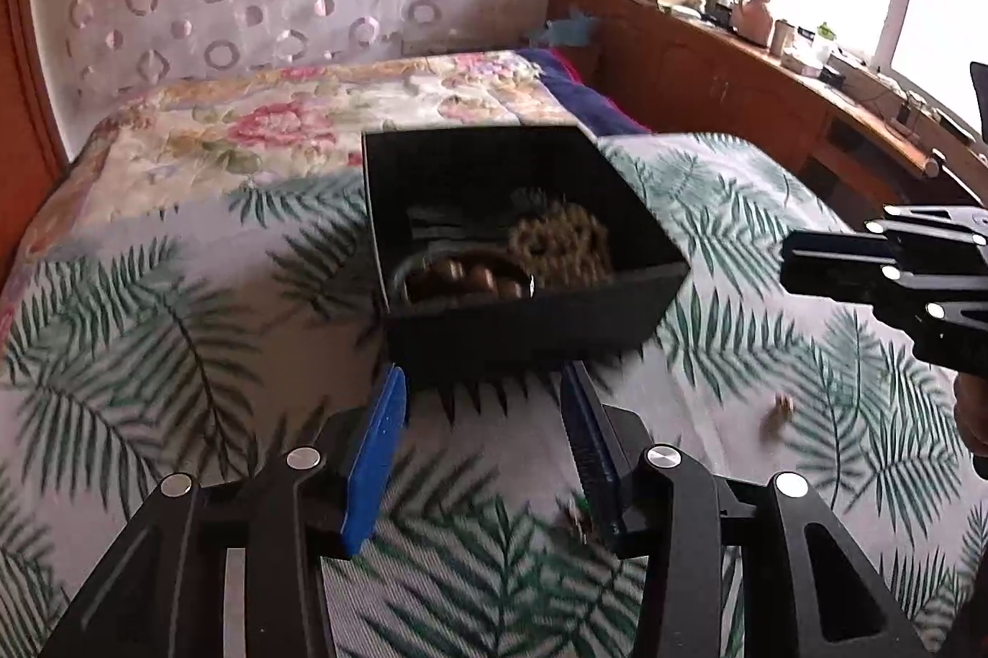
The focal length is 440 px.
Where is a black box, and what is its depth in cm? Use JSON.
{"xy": [533, 331], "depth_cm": 16.9}
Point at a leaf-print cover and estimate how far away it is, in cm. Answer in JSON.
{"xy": [126, 349], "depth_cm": 17.1}
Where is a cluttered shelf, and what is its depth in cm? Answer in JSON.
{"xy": [737, 19], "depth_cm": 130.6}
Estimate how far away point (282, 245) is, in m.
0.238
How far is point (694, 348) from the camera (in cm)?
21.2
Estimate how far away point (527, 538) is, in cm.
14.0
